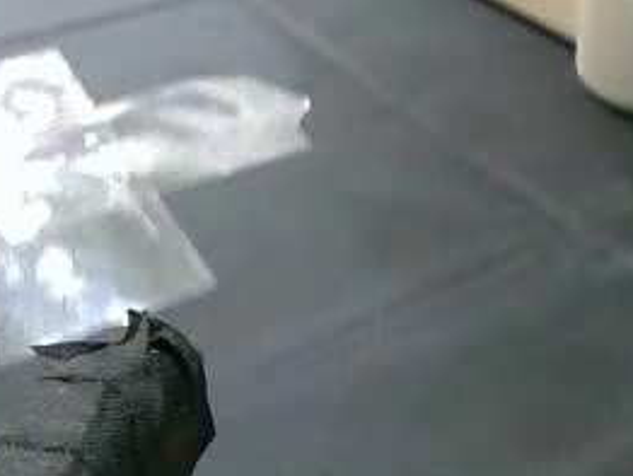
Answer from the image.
Point column 51, row 64 from point column 291, row 474, distance, in millimeters? Reply in plain English. Answer: 199 mm
Please compute the straight-line distance between point column 218, row 283 and point column 13, row 361. Answer in millimeters. Reply in plain English. Answer: Estimated: 45 mm.
I want the one farther from the camera, point column 291, row 474 or point column 218, row 283. Reply in plain English. Answer: My answer is point column 218, row 283.
I want to know how far point column 510, row 114 is from point column 486, row 320. Answer in millimeters. Reply in plain English. Answer: About 89 mm apart.
How far back from the lens is point column 510, row 114, in millimeters? Reply in plain English. Answer: 269 mm, roughly.
Point column 51, row 64 is less than 800 mm from camera, true? Answer: yep
